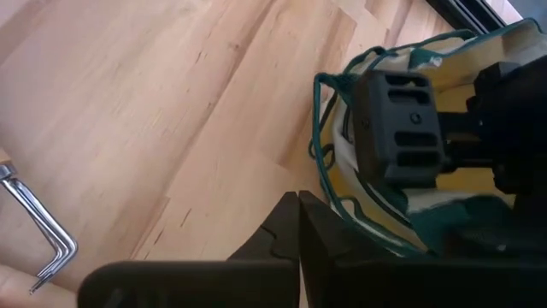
[request] I'd like to know how much farther the spot at (299,186) is than the spot at (420,131) from where the camera is. Give it in millimeters.
[reply] 125 millimetres.
[request] How far does the spot at (84,158) lie from the point of view of this shot (millimeters)?
[reply] 177 millimetres.
[request] How far is the spot at (295,65) to the spot at (543,119) (millimeters)?
[reply] 189 millimetres.
[request] Give me the range from the camera to the spot at (295,65). Give it in millimeters.
[reply] 267 millimetres.
[request] What is the distance between the camera and the spot at (328,20) (millimeters)?
[reply] 298 millimetres.
[request] distance camera the spot at (72,163)
Give it in millimeters.
[reply] 174 millimetres.
